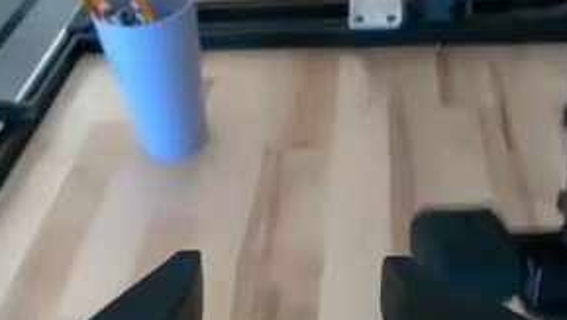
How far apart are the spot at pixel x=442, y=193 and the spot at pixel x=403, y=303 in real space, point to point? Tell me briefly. Around 39.1 centimetres.
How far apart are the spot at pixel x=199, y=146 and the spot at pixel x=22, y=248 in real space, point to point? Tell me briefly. Around 16.2 centimetres.
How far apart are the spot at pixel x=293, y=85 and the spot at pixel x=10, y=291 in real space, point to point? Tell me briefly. Around 30.1 centimetres.
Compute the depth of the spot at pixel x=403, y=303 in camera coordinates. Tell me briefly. 9.6 centimetres.
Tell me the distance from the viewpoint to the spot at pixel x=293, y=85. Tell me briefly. Approximately 58.9 centimetres.
